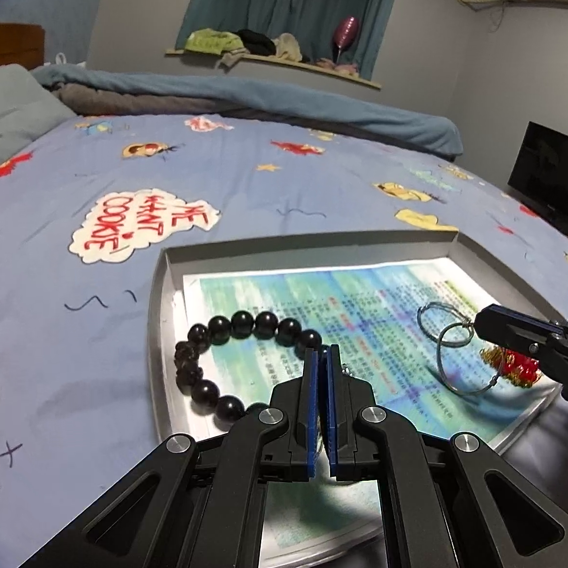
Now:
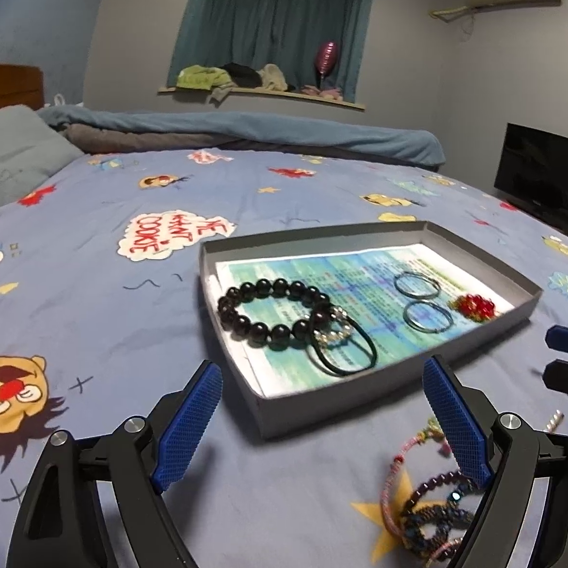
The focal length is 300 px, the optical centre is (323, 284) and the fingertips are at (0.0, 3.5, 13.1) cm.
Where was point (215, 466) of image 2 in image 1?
out of view
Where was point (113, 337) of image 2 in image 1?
[43, 386]
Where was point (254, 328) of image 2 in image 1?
[222, 405]
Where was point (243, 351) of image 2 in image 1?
[207, 434]
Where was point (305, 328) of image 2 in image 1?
[296, 401]
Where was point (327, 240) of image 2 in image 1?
[335, 250]
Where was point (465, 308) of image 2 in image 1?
[503, 364]
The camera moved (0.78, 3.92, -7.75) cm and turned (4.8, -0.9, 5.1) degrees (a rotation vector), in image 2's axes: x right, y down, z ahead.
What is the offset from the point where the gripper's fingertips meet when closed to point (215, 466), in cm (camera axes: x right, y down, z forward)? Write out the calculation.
Same point in image 1: out of view, so can't triangulate
Depth ≈ 11.8 cm
Right of the camera ≈ -5.2 cm
Down from the camera ≈ 8.8 cm
Offset = (right, down, depth) - fingertips = (-5.2, 8.8, 11.8) - (0.0, 3.5, 13.1) = (-5.2, 5.3, -1.3) cm
Is that point where the fingertips would close? no
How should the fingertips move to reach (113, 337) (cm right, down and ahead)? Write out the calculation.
Same point in image 1: (43, 386)
Lens distortion: too large to triangulate
Depth ≈ 17.5 cm
Right of the camera ≈ -15.2 cm
Down from the camera ≈ 3.8 cm
Offset = (right, down, depth) - fingertips = (-15.2, 3.8, 17.5) - (0.0, 3.5, 13.1) = (-15.2, 0.3, 4.4) cm
Is that point where the fingertips would close? no
